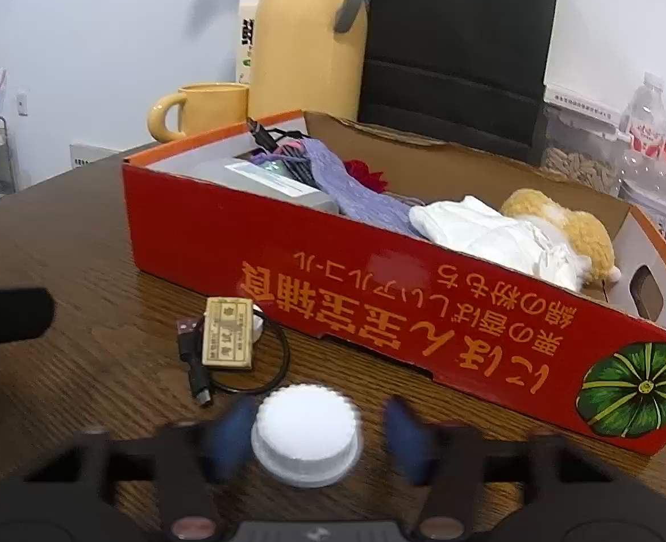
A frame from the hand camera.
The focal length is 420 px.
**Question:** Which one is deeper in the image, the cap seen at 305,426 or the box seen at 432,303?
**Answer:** The box.

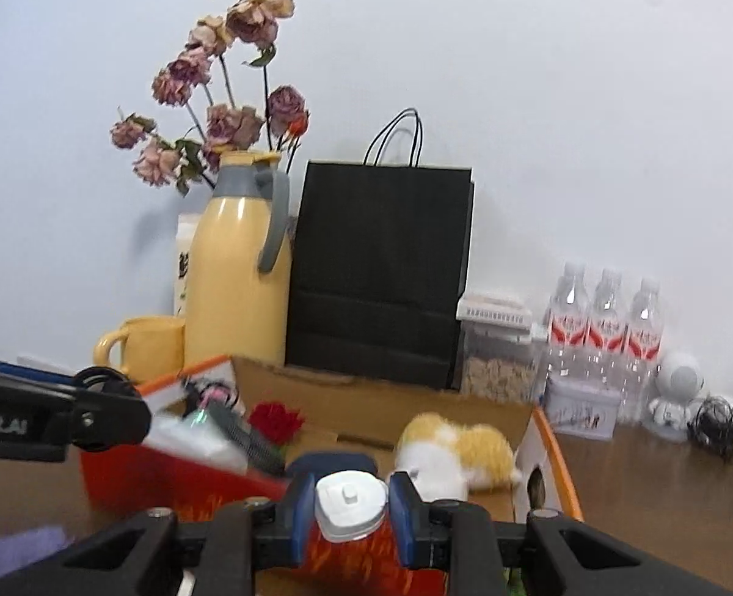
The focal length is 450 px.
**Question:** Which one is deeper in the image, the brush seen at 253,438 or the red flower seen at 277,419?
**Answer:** The red flower.

